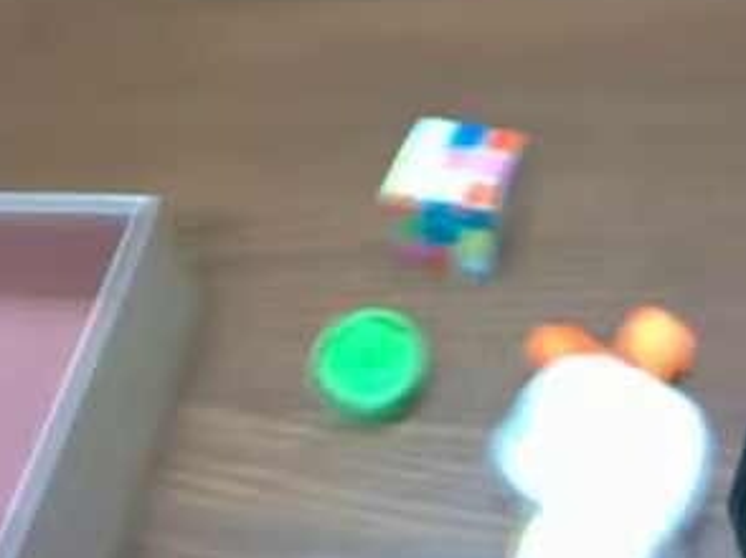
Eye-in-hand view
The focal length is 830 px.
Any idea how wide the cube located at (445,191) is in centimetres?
6.2
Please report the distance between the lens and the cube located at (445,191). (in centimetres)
42.0
